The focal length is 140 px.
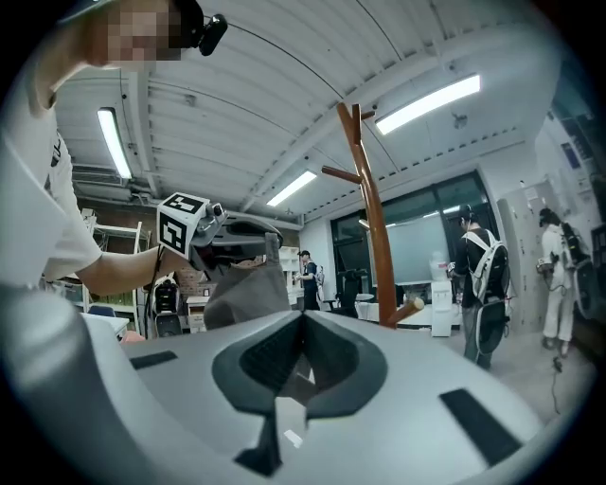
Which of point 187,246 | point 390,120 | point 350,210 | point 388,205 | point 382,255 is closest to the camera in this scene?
point 187,246

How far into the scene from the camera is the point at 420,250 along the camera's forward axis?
2224mm

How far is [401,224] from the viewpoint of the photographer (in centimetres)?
253.9

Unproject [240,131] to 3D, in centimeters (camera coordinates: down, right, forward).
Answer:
(-128.5, -73.7, 135.2)

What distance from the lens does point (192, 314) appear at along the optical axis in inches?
73.02

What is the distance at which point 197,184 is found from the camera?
7.037 feet

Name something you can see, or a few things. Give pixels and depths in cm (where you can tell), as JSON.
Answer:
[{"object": "rack", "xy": [368, 209], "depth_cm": 26.2}, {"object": "cap", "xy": [247, 295]}]

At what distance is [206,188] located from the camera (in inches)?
90.96

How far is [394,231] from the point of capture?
264.7cm

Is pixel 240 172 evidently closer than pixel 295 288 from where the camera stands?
Yes

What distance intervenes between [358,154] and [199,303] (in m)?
2.80

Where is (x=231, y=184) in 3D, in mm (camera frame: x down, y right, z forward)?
(-1031, -1318, 2338)

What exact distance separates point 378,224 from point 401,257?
9.441 ft

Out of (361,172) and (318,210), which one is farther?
(318,210)

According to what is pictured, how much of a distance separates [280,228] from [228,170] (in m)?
2.18

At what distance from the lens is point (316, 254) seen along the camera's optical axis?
11.952 ft

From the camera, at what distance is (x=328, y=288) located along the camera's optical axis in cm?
328.5

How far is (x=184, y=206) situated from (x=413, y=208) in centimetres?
327.8
